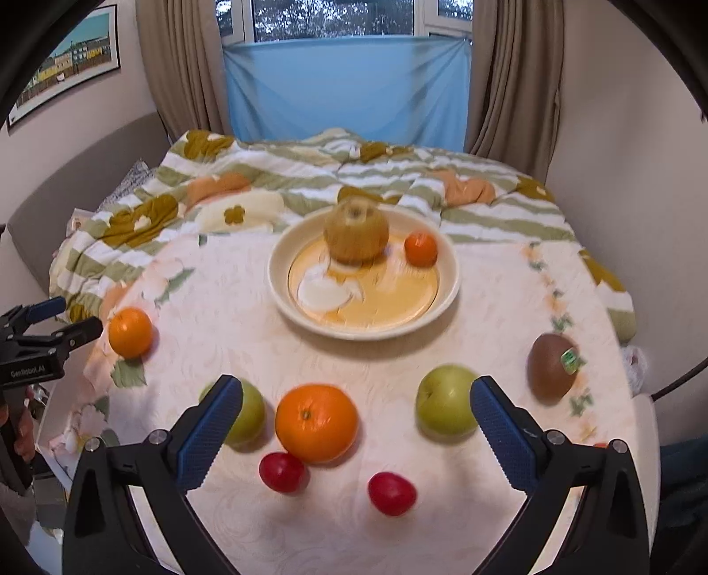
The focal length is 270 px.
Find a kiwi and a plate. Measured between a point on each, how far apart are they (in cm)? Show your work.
Kiwi: at (552, 366), depth ≈ 18.1 cm
Plate: at (387, 298), depth ≈ 27.2 cm
Gap in the image plane ≈ 14.6 cm
Depth gap = 27.2 − 18.1 = 9.1 cm
Distance = √(gap in the image plane² + depth gap²) = √(14.6² + 9.1²) = 17.2 cm
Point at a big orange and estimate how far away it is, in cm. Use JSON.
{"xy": [315, 416], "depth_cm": 16.2}
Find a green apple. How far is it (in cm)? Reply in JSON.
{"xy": [443, 412], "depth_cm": 16.2}
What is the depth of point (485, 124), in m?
1.006
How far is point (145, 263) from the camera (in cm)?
63.6
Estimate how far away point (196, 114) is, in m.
1.031
